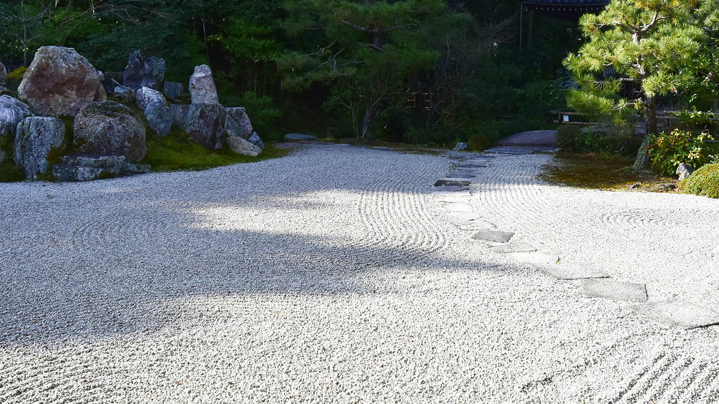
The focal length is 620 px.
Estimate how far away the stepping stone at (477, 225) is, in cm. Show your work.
Opposite edges: (456, 226), (493, 224)
Real size ≈ 29.2 cm
Size in pixels = √((493 - 456)² + (226 - 224)²) = 37 px
Depth = focal length × real size / size in pixels = 620 × 29.2 / 37 = 489.3 cm
